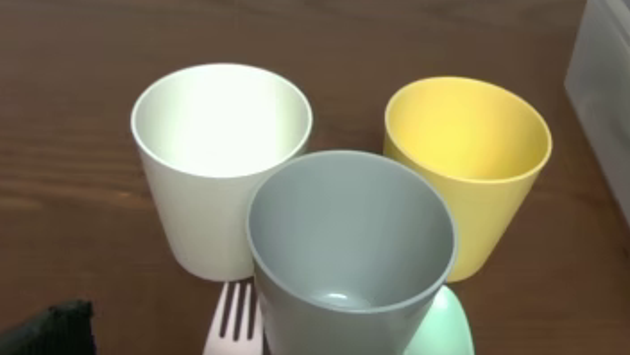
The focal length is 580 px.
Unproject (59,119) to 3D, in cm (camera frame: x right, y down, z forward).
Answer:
(-15.8, -3.7, 37.4)

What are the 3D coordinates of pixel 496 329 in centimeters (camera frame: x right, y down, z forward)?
(8.8, 7.3, 28.0)

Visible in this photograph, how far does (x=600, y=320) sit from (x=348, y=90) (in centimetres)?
22.2

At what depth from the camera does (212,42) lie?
0.452 meters

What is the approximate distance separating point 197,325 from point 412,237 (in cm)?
10.8

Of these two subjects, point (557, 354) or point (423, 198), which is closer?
point (423, 198)

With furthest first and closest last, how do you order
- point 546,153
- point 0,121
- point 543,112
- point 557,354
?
1. point 543,112
2. point 0,121
3. point 557,354
4. point 546,153

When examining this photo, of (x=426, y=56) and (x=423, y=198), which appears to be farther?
(x=426, y=56)

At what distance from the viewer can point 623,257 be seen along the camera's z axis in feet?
1.040

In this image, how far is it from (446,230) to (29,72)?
324 mm

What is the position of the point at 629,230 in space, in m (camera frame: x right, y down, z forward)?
(0.186, 0.032, 0.332)

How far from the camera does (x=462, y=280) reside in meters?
0.301

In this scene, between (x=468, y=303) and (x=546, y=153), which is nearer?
(x=546, y=153)

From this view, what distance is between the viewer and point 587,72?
37.8cm

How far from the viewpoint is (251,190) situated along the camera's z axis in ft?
0.776

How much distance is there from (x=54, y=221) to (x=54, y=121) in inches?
3.36

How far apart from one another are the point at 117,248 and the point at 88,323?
21.1cm

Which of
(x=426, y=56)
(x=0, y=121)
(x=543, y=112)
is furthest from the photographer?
(x=426, y=56)

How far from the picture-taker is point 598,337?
0.280 meters

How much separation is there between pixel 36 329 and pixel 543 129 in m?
0.230

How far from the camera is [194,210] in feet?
0.811

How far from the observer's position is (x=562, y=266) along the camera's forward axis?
310mm

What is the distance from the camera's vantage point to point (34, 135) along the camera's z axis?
36.3 cm
